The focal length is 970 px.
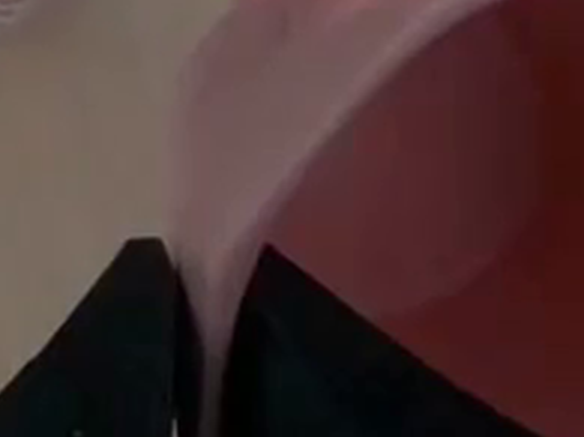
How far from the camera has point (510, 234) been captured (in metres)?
0.182

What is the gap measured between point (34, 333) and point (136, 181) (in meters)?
0.077

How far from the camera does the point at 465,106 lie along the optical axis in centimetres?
17.3

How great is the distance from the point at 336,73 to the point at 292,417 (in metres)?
0.033

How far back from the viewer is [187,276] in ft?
0.319

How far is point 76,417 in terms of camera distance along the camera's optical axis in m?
0.066

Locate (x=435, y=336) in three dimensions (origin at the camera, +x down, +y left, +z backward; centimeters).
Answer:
(1.9, -2.3, -17.0)

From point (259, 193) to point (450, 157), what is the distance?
8.9 cm

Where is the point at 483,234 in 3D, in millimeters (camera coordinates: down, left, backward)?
(2, -33, -181)

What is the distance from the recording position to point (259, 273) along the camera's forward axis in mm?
96

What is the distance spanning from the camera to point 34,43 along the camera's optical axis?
1.345 ft

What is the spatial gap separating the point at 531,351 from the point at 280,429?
8.9cm

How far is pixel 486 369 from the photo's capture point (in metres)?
0.160

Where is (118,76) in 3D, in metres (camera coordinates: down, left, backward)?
(-0.062, 0.076, -0.414)

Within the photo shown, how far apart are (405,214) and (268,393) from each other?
0.313 feet

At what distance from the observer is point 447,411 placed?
2.83 inches

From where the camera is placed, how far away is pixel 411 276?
0.582 feet
